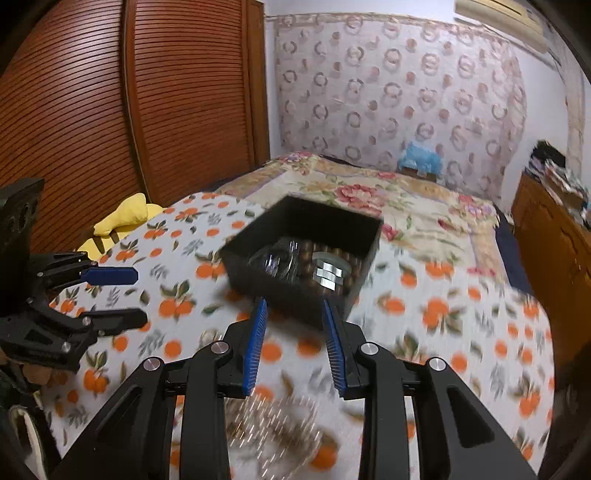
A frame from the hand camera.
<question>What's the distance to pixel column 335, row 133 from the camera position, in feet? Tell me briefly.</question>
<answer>It's 6.2 feet away.</answer>
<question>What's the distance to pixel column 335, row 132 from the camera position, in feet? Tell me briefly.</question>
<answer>It's 6.2 feet away.</answer>
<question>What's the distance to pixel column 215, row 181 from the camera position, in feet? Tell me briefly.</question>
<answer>It's 3.7 feet away.</answer>
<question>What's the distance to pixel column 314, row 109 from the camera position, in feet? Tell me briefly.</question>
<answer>It's 6.0 feet away.</answer>
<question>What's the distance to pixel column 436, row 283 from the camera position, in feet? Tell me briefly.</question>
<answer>It's 0.8 feet away.</answer>
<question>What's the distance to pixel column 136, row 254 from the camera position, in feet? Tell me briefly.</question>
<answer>It's 1.0 feet away.</answer>
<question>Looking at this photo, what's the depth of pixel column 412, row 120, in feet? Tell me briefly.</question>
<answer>I'd estimate 4.9 feet.</answer>
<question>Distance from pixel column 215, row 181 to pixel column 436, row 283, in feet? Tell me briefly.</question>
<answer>~3.8 feet</answer>
